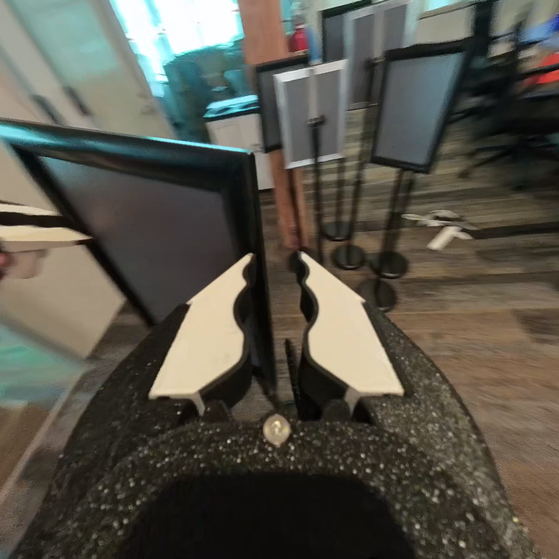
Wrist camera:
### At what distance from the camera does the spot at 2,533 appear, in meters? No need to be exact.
About 1.01 meters from the camera.

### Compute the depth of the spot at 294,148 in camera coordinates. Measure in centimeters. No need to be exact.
It's 94 centimeters away.

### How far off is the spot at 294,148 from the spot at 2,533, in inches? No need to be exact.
It's about 80 inches.

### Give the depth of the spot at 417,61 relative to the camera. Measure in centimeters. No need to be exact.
Roughly 65 centimeters from the viewpoint.

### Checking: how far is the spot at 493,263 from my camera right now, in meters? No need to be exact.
I'd estimate 1.45 meters.

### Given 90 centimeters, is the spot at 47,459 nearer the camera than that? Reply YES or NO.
NO

